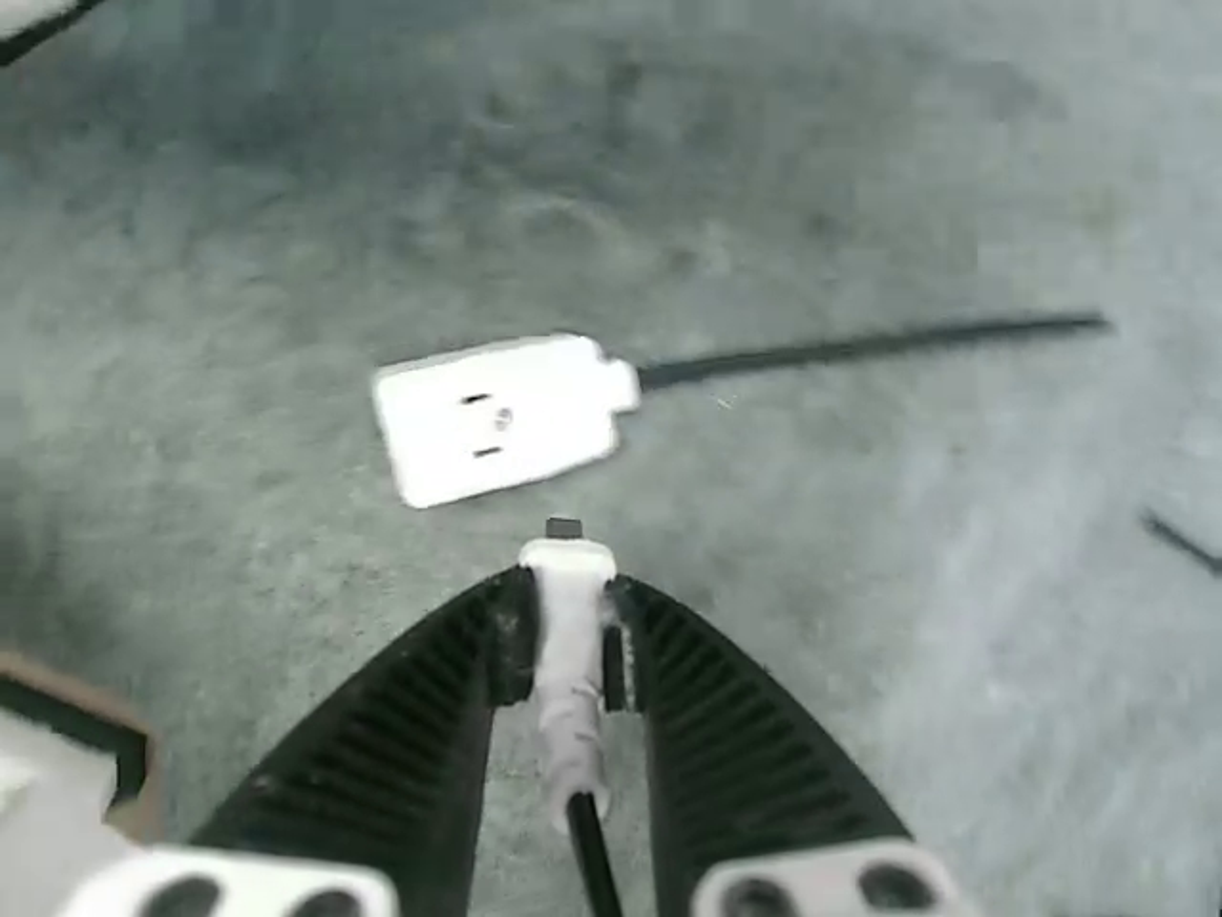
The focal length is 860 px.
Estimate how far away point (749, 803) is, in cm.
8.5
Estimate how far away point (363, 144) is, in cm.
18.4
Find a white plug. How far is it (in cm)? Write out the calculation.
Position in the image: (516, 411)
Edge pixels: (494, 344), (527, 480)
Apparent size = √((527 − 494)² + (480 − 344)²) = 140 px
Physical size ≈ 3.0 cm
Depth = focal length × physical size / apparent size = 860 × 3.0 / 140 = 18.4 cm
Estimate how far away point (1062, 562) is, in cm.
26.0
